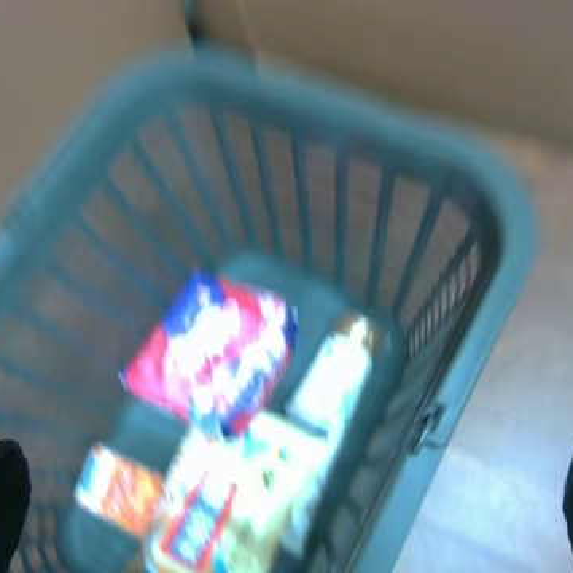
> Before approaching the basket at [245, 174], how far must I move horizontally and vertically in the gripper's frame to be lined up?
left: 1.4 in; down: 1.4 in
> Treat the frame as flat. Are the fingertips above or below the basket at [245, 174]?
below
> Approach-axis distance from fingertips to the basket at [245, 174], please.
about 14.5 in
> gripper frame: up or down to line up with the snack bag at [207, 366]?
down
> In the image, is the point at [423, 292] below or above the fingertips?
above
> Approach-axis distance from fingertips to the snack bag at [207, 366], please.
about 12.3 in
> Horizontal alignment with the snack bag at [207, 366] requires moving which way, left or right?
left
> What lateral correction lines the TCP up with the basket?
left: 1.4 in
